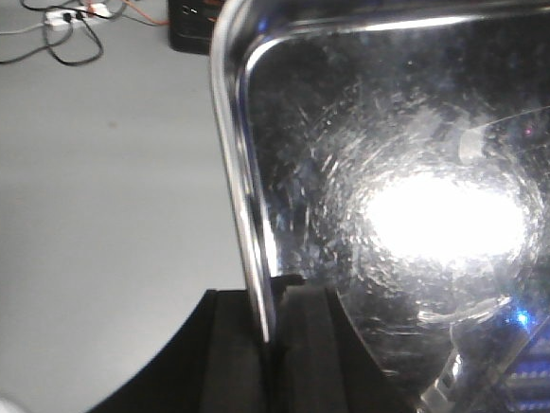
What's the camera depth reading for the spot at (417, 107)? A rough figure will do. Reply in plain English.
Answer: About 17 cm from the camera.
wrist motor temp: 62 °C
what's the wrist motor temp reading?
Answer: 62 °C
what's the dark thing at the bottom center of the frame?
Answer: It's the dark jaws of the gripper, pointing up into the view.
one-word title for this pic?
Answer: Reflection
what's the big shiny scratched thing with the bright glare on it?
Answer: It looks like a metal tray or pan with a raised rim.
